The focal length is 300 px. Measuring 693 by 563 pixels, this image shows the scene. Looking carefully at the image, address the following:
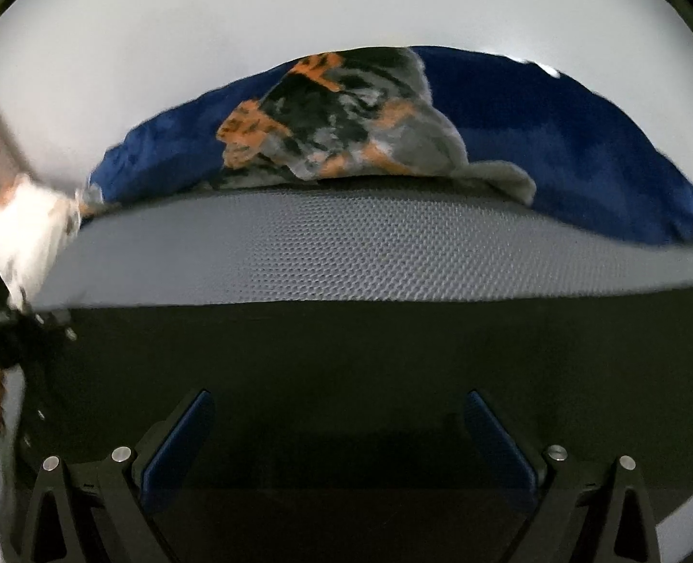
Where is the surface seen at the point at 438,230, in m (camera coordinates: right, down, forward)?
(0.072, -0.041, 0.228)

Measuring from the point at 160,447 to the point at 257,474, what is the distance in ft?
0.28

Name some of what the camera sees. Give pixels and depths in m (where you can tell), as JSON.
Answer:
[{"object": "blue garment", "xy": [557, 136], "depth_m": 0.173}, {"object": "white patterned sleeve", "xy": [19, 227]}]

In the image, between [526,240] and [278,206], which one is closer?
[526,240]

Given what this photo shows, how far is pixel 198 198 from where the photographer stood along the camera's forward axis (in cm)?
31.6

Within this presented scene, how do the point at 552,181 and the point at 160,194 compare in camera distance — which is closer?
the point at 552,181

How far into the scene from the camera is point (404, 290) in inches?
7.79

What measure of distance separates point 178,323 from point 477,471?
224 mm

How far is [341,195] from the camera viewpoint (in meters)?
0.27

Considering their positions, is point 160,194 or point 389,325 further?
point 160,194

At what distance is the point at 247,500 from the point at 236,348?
0.10 metres

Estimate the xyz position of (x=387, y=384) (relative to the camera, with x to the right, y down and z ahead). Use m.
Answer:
(0.023, 0.057, 0.158)

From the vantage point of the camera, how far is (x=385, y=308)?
187 mm

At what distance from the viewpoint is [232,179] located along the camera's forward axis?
29.1 centimetres

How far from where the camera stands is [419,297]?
19.4 centimetres

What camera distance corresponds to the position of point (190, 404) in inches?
3.70

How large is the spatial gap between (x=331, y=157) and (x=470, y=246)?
136 mm

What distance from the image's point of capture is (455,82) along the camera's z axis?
0.606 ft
